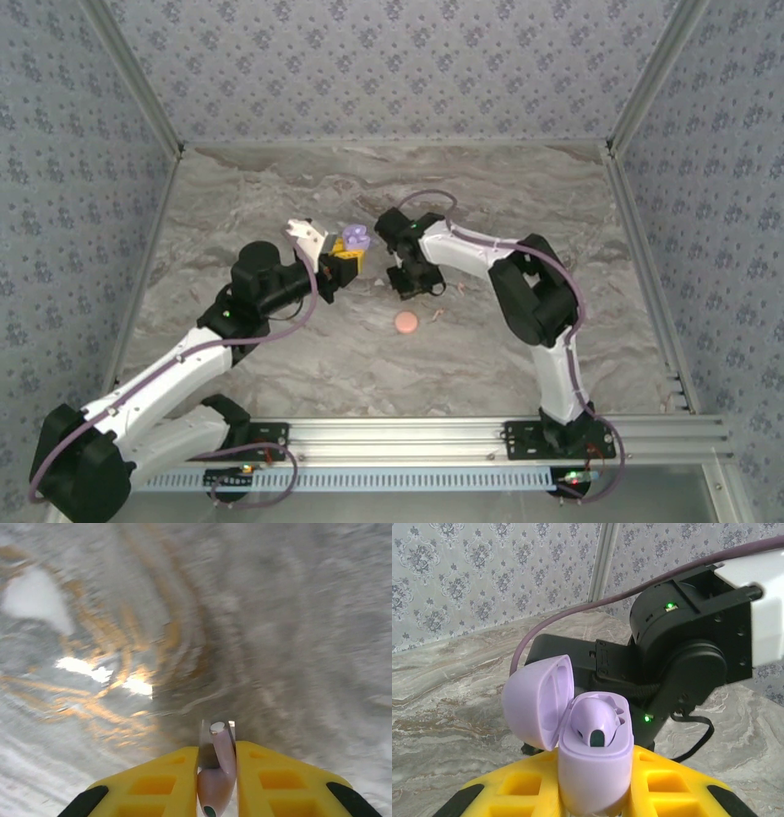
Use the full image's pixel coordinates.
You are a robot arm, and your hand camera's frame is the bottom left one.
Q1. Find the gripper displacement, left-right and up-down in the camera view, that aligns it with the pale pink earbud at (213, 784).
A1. 1 millimetre to the left, 6 millimetres down.

